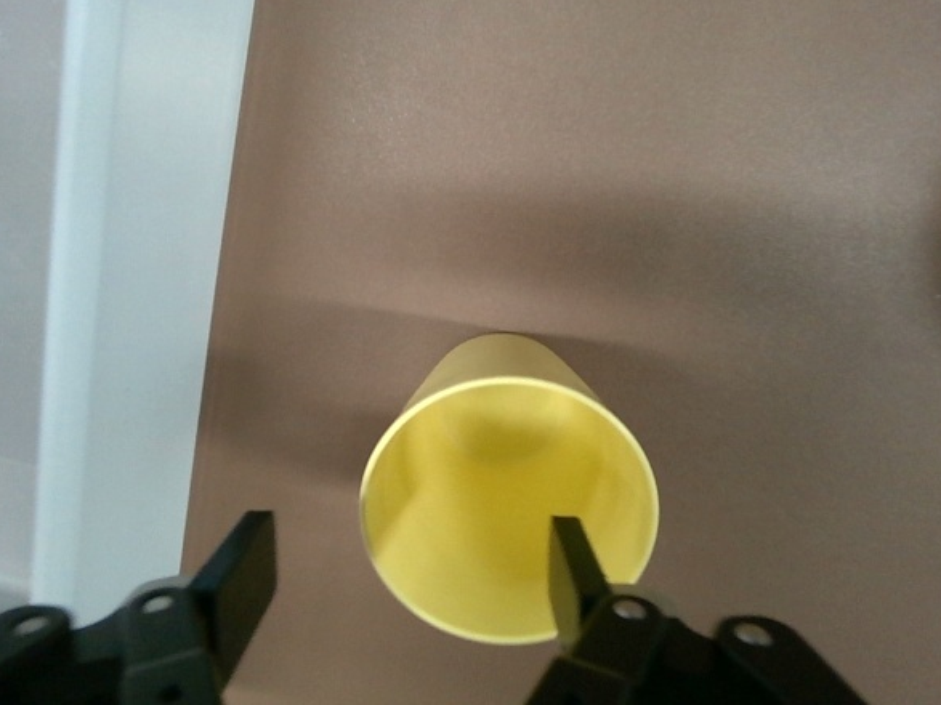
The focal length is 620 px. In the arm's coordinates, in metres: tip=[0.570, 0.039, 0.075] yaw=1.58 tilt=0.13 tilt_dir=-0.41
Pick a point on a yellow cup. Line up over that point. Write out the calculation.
Yellow cup: at (504, 444)
Going straight down, the gripper lands at: (426, 490)
Gap right in the image ≈ 0.026 m
Gap up in the image ≈ 0.001 m
Image right, in the arm's axes = (cos(yaw), sin(yaw)) = (cos(1.58), sin(1.58)) = (-0.009, 1.000)
Image up, in the arm's axes = (-sin(yaw), cos(yaw)) = (-1.000, -0.009)
Move = gap right × image right + gap up × image up = 0.026 × (-0.009, 1.000) + 0.001 × (-1.000, -0.009) = (-0.001, 0.026) m
Target = tip + move = (0.570, 0.039) + (-0.001, 0.026) = (0.569, 0.065) m
Distance to move = √((-0.001)² + 0.026²) = 0.026 m
Lined up already (within 0.02 m)? 0.026 ≥ 0.02, so no
